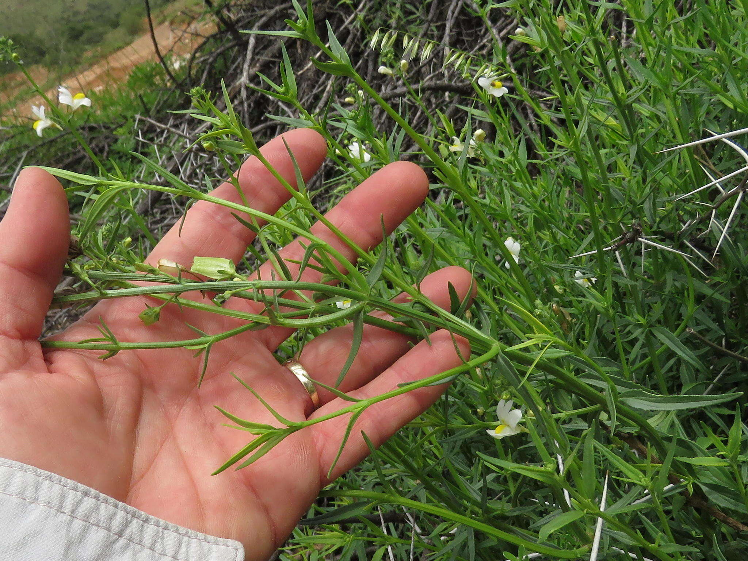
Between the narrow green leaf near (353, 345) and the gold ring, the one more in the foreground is the narrow green leaf.
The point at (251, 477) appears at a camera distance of 12.2 inches.
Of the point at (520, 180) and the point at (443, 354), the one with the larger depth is the point at (520, 180).
